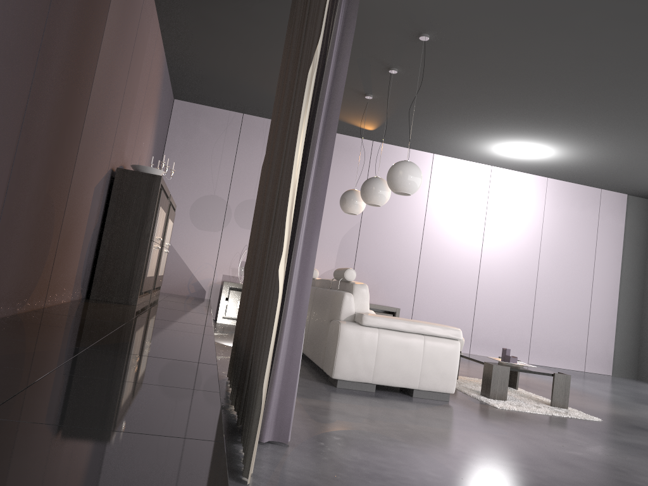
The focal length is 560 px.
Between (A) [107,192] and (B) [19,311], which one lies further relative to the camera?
(A) [107,192]

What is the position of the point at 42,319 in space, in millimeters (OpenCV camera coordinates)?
(-1393, 518, 2775)

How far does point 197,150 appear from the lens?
8036 mm

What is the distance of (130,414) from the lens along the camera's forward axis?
1.34 m

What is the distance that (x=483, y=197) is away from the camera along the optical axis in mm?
8872

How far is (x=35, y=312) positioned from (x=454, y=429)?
2.40 meters

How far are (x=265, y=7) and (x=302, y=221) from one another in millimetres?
3153

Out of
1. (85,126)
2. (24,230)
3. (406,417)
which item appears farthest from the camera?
(85,126)

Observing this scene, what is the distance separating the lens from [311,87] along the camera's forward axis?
2.03 meters

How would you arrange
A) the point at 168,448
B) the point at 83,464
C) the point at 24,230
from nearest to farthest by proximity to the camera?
the point at 83,464 → the point at 168,448 → the point at 24,230

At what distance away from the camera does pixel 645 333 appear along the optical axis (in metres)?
9.14

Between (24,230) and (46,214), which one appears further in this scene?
(46,214)

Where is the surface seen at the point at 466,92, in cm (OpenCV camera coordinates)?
(156, -134, 611)

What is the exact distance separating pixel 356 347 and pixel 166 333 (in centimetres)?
144

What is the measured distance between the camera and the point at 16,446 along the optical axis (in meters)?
1.02

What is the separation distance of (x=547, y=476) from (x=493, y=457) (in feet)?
0.84

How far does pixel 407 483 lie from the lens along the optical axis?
6.87 ft

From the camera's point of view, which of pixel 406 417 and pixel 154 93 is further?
pixel 154 93

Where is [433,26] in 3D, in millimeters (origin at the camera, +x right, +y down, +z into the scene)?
(930, -1611, 4776)

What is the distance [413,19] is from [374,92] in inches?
72.4

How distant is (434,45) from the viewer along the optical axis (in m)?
5.12

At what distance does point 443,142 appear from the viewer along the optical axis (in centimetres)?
810

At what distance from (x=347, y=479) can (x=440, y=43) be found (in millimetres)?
4054
